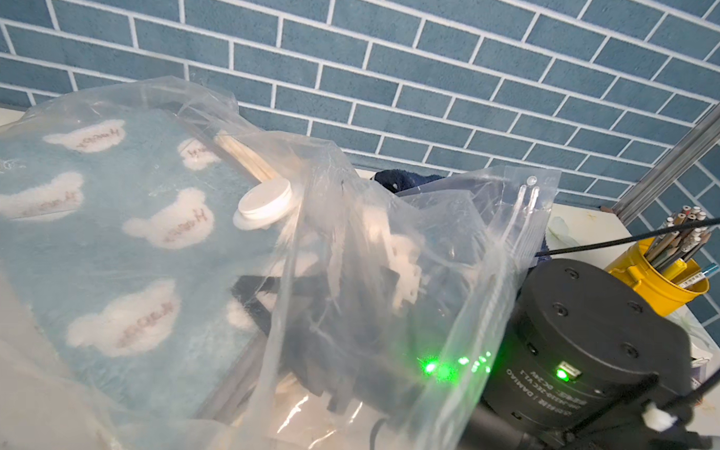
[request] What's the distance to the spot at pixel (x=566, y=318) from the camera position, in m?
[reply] 0.147 m
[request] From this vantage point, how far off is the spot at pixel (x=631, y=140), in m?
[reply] 0.694 m
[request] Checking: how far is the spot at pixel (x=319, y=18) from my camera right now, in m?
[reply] 0.494 m
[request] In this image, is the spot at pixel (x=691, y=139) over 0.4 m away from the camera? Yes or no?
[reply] yes
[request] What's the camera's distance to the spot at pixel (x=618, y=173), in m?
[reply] 0.741 m
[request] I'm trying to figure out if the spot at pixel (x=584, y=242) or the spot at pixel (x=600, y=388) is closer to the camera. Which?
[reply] the spot at pixel (x=600, y=388)
